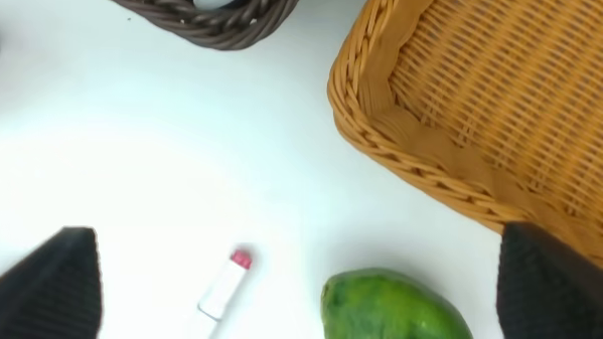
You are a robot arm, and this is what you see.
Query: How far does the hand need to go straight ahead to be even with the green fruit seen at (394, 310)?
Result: 137 mm
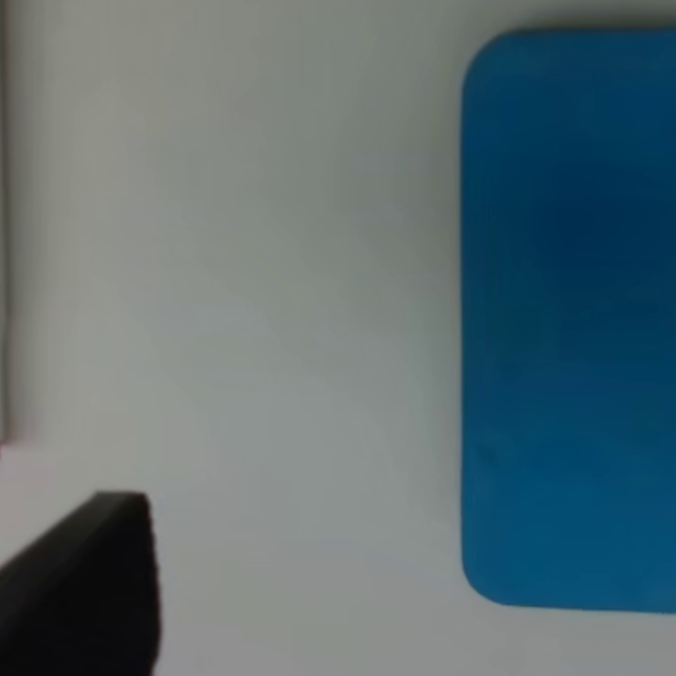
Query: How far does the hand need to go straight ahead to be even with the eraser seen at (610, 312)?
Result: 62 mm
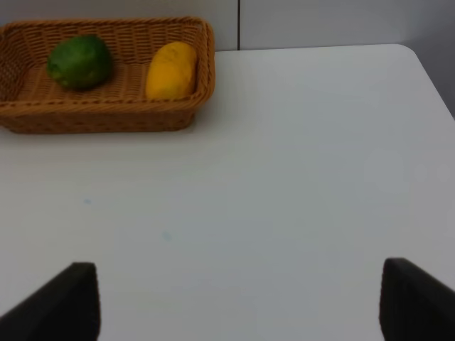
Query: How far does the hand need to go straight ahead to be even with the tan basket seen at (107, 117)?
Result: 389 mm
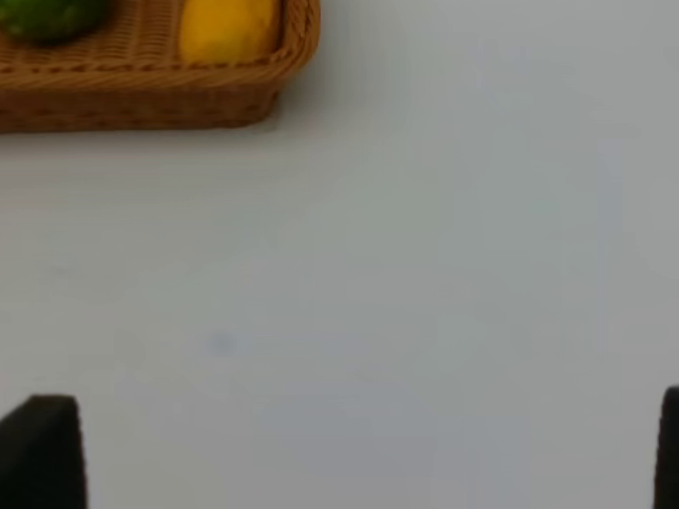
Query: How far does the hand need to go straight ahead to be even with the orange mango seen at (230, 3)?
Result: 426 mm
